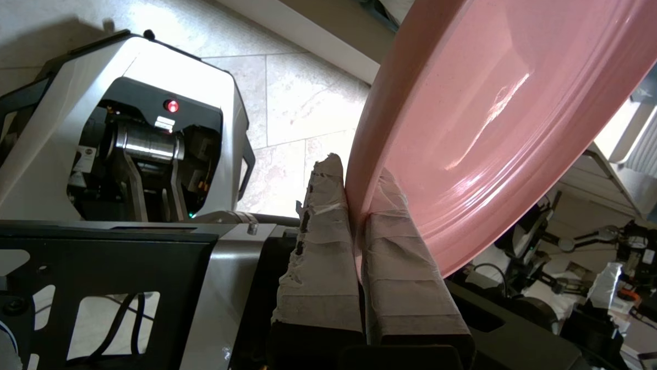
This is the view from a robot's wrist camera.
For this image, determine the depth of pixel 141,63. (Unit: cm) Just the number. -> 77.4
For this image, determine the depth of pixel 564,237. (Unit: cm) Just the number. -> 289.8
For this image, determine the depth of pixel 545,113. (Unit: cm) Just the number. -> 19.8
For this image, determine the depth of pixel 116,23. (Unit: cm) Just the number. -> 90.9
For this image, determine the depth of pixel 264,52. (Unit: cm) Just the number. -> 117.7
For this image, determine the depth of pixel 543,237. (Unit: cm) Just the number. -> 294.9
